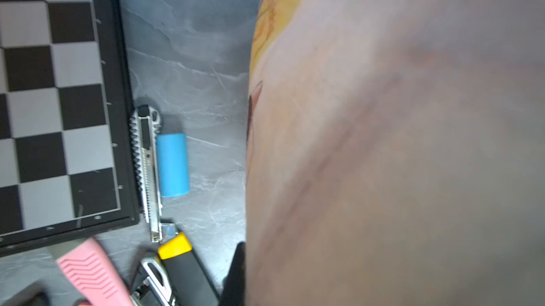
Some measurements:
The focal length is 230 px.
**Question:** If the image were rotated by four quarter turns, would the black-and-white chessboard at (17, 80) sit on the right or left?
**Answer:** left

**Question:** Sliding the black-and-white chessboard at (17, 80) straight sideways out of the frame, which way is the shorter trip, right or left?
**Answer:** left

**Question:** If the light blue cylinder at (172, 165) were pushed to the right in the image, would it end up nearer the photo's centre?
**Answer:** yes

